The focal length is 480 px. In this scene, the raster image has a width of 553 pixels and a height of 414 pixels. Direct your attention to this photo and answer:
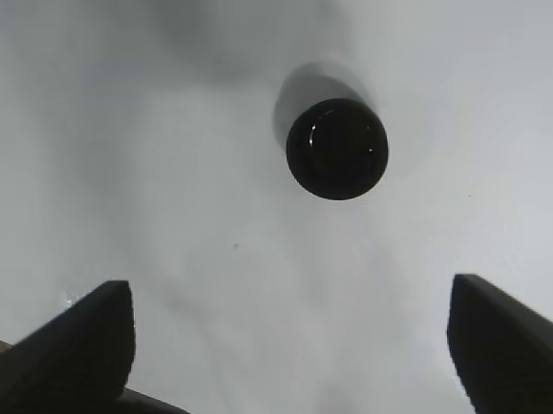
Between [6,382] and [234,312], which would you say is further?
[234,312]

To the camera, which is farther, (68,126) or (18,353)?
(68,126)

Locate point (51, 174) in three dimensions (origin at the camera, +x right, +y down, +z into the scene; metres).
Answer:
(-0.149, -0.022, 0.319)

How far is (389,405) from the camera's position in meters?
0.331

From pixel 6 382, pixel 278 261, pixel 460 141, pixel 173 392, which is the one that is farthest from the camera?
pixel 173 392

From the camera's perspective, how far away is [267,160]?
0.955 ft

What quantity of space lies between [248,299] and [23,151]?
178 millimetres

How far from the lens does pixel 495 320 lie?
0.097 meters

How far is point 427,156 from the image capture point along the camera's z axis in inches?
10.87

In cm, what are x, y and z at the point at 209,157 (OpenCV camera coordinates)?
(-4.2, -3.1, 29.7)

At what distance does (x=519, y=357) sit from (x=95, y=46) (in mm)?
280

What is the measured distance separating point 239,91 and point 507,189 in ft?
0.542

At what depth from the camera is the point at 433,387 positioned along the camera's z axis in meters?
0.322

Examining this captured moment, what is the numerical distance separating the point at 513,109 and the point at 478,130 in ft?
0.068

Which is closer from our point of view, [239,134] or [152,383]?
[239,134]

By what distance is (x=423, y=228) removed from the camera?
29.0 centimetres

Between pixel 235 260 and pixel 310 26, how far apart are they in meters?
0.154

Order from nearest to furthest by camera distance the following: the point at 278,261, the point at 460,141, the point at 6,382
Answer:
1. the point at 6,382
2. the point at 460,141
3. the point at 278,261

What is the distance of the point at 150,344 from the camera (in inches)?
13.80

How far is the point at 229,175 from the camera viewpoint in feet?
0.980

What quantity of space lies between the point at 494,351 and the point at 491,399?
1.1 centimetres

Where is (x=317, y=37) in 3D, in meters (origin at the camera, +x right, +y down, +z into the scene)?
(0.023, -0.095, 0.264)

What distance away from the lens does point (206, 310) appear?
13.11 inches
